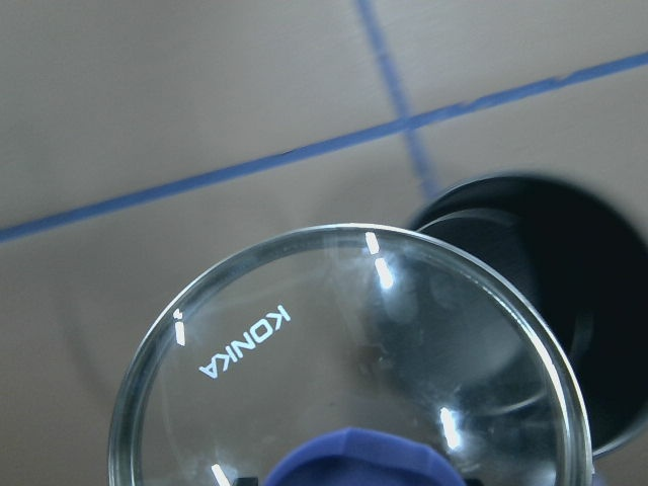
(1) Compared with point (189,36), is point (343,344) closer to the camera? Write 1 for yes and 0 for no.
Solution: 1
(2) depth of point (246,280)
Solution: 7.9 inches
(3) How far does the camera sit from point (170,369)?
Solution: 7.7 inches
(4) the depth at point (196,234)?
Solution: 14.0 inches
